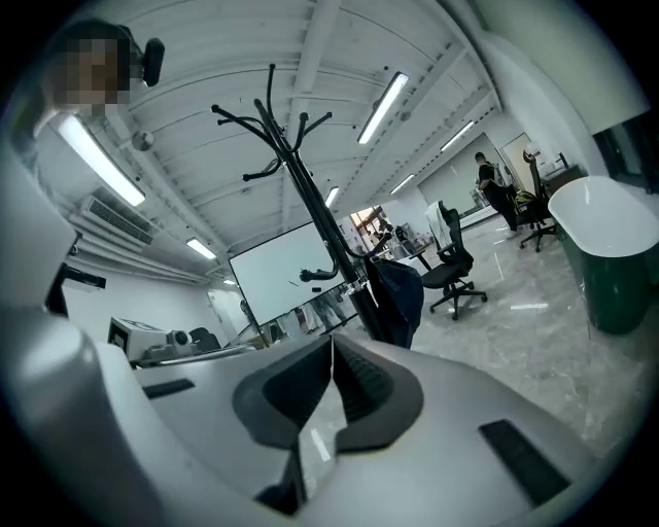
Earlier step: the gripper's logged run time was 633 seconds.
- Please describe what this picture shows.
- The picture is a wide-angle view from a gripper in a bright office-like room, with a dark coat stand holding a dark garment, office chairs, a white board, ceiling lights, and people in the room.
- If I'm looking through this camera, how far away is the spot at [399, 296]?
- 0.31 metres.
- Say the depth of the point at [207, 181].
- 1.77 metres.
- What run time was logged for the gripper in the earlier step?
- The logged run time was 633 seconds.
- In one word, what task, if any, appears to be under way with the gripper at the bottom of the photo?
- Unclear
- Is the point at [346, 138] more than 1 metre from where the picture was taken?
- Yes.
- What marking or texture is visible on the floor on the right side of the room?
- The floor is glossy and grey with a marble-like veined pattern.
